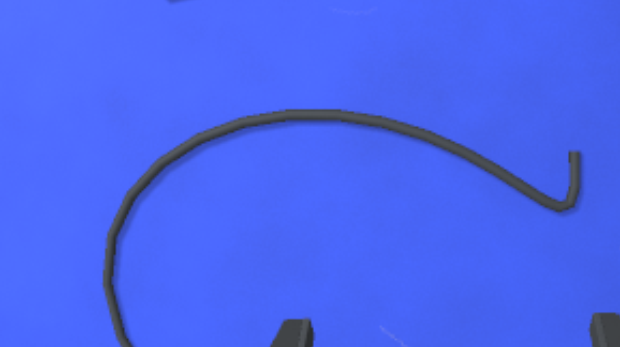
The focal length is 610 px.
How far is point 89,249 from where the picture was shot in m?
0.20

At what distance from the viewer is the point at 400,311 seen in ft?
0.59

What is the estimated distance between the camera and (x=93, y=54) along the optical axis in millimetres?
196

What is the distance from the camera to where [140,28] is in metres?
0.19

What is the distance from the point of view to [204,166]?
18.9cm

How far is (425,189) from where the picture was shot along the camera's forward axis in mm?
177

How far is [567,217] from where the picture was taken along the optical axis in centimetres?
17.0
